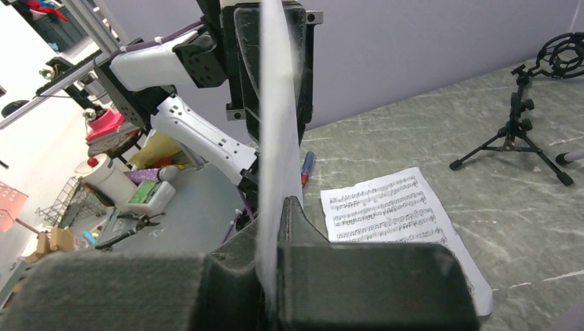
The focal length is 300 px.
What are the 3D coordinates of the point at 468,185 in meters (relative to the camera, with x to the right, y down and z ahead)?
(0.312, 0.038, 0.541)

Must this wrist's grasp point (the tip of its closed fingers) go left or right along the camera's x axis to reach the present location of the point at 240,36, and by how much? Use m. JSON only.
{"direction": "left", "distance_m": 0.036}

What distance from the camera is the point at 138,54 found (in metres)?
0.429

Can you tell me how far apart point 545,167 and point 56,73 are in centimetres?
153.1

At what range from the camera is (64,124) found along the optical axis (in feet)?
9.482

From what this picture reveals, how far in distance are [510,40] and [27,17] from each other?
13.663 feet

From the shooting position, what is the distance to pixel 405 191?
0.577 meters

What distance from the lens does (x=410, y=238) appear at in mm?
505

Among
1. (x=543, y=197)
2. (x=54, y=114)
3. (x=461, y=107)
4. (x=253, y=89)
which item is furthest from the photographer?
(x=54, y=114)

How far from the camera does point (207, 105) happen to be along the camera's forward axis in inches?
31.42

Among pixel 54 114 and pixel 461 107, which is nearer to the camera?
pixel 461 107

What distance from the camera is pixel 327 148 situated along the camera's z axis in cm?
75.2

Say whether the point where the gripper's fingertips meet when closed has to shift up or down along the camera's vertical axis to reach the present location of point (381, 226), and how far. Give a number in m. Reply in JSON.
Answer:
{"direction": "down", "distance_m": 0.094}

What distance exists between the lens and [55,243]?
1.885 m

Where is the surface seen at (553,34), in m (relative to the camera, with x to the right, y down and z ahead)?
(0.618, -0.314, 0.715)

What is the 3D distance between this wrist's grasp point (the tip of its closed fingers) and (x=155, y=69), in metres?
0.369

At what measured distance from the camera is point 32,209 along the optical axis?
91.64 inches

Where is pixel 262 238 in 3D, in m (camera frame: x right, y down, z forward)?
(-0.010, 0.022, 0.088)

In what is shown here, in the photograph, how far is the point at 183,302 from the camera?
32 millimetres

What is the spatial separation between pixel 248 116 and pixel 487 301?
1.319 feet

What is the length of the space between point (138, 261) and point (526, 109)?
0.774 m

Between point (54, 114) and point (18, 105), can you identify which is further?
point (54, 114)

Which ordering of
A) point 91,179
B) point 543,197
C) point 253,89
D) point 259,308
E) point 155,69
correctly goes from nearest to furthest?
point 259,308 → point 253,89 → point 155,69 → point 543,197 → point 91,179

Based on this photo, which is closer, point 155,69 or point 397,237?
point 155,69

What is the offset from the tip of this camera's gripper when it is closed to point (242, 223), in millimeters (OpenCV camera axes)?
(-115, 113, 511)

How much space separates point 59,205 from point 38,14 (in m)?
2.112

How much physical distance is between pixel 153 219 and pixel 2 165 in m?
2.380
